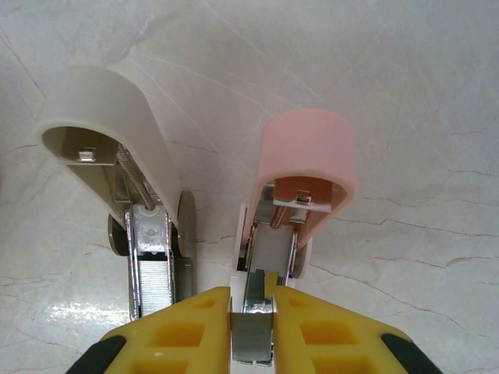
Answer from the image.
### In the gripper's camera frame: up or down to point at the staple strip at <252, 343>?
Down, in the camera frame.

### How far do I shift left or right to line up with the stapler at <304, 167>, in m?
Just about 0.010 meters to the right.

### In the wrist cam, what up/down offset separates the end effector's pointing axis from the stapler at <304, 167>, in m?
I'd say 0.050 meters up.

